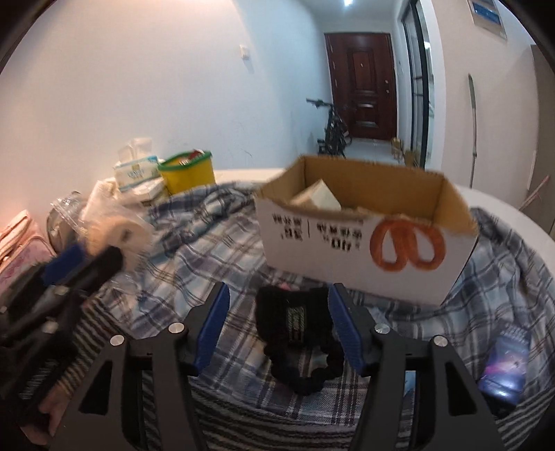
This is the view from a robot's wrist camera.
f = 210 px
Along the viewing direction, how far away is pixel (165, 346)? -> I'd say 5.8 cm.
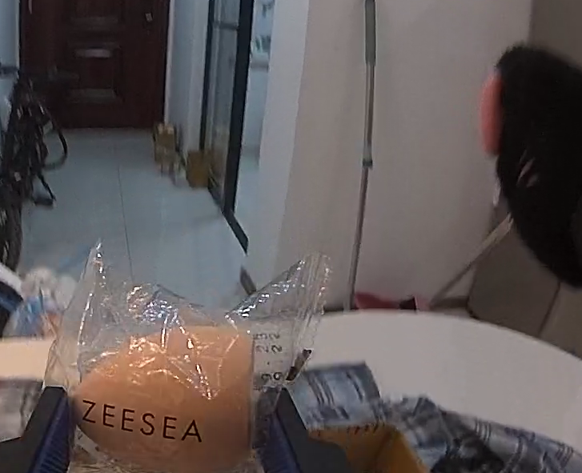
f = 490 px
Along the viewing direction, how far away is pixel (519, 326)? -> I'd say 180.8 cm.
